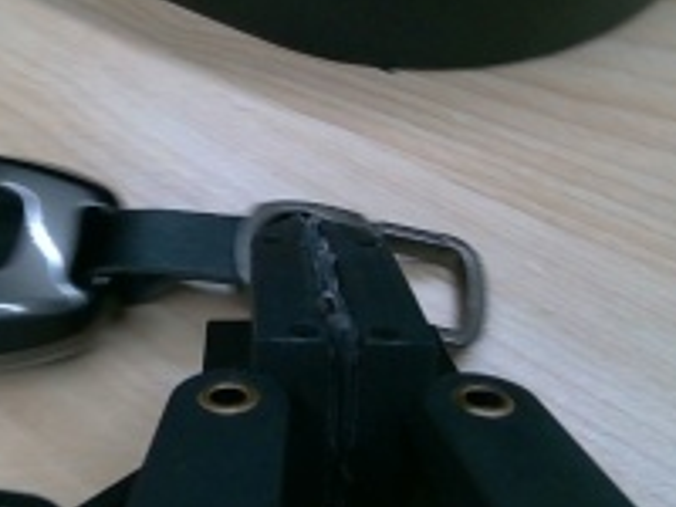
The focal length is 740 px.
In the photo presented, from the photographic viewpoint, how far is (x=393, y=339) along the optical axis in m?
0.078

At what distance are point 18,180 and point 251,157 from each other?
0.046 meters

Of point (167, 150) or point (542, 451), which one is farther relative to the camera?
point (167, 150)

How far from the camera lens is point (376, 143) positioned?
0.149 meters

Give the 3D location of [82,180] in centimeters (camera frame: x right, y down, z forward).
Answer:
(-4.5, -1.3, 12.5)

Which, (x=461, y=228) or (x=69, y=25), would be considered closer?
(x=461, y=228)

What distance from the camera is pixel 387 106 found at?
6.08 inches

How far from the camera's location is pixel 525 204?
144mm

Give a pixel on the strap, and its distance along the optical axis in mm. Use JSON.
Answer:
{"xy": [174, 245], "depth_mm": 102}

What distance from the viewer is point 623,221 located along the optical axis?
143 mm

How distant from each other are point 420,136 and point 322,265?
2.60 inches

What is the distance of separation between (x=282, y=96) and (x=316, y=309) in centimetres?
8.2

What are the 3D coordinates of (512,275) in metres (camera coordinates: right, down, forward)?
(0.031, 0.004, 0.136)

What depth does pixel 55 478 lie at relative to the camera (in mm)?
111

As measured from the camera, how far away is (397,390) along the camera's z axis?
7.8 cm

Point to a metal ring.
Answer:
(447, 258)

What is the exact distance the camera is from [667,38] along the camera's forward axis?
0.169 metres

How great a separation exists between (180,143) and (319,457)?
85 mm
